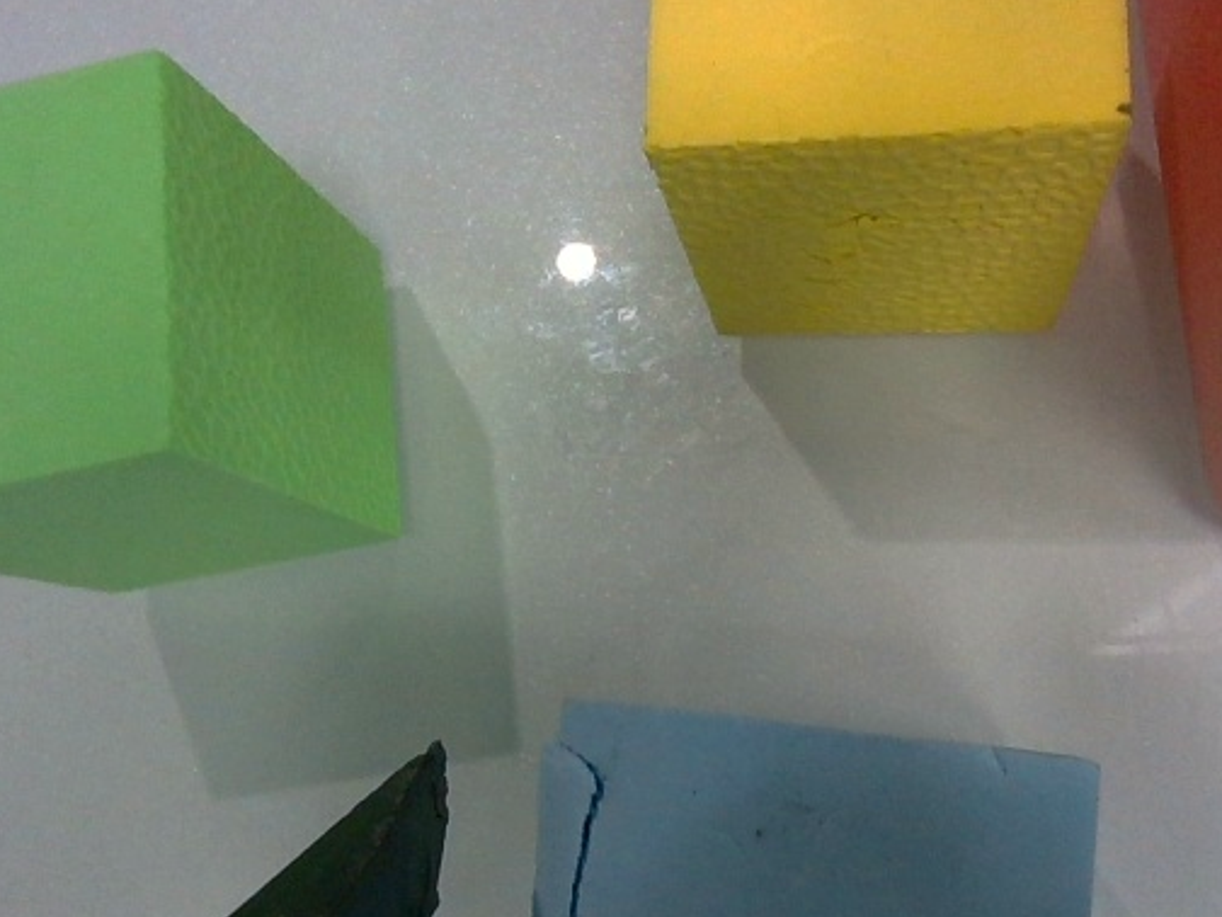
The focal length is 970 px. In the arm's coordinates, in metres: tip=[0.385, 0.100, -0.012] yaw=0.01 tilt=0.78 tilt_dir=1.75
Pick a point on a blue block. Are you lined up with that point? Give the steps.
Blue block: at (806, 910)
Where the gripper would land, going straight down: (806, 767)
Error right in the image ≈ 0.000 m
Error up in the image ≈ -0.015 m
Image right, in the arm's axes = (cos(yaw), sin(yaw)) = (cos(0.01), sin(0.01)) = (1.000, 0.010)
Image up, in the arm's axes = (-sin(yaw), cos(yaw)) = (-0.010, 1.000)
Move = error right × image right + error up × image up = 0.000 × (1.000, 0.010) + (-0.015) × (-0.010, 1.000) = (0.000, -0.015) m
Target = tip + move = (0.385, 0.100) + (0.000, -0.015) = (0.385, 0.085) m
Distance to move = √(0.000² + (-0.015)²) = 0.015 m
Lined up (within 0.02 m)? 0.015 < 0.02, so yes
